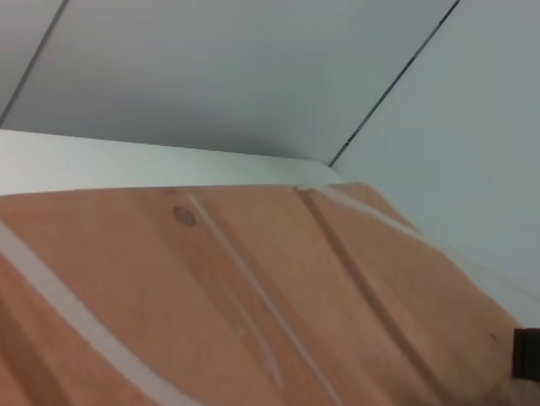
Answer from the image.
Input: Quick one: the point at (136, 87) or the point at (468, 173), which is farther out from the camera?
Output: The point at (468, 173)
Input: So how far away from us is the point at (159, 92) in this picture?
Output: Roughly 71.0 cm
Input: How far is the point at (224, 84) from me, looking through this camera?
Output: Roughly 74.3 cm
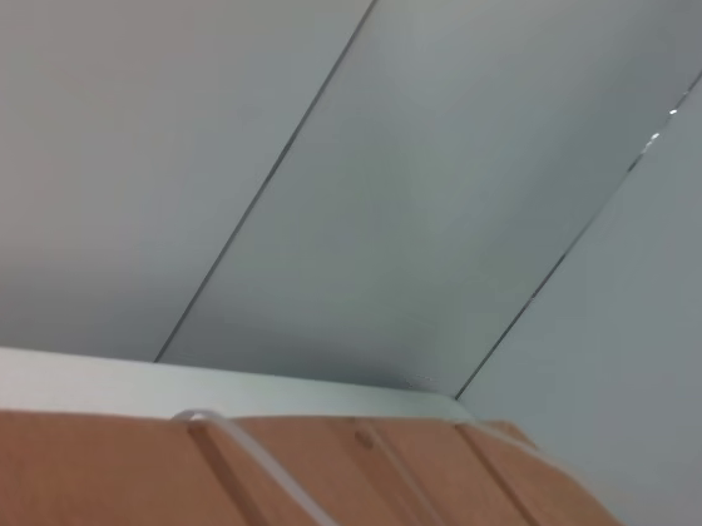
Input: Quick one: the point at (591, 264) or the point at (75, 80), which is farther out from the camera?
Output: The point at (591, 264)
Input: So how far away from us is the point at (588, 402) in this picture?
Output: Roughly 86.7 cm
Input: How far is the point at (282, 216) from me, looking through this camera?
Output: Roughly 71.2 cm
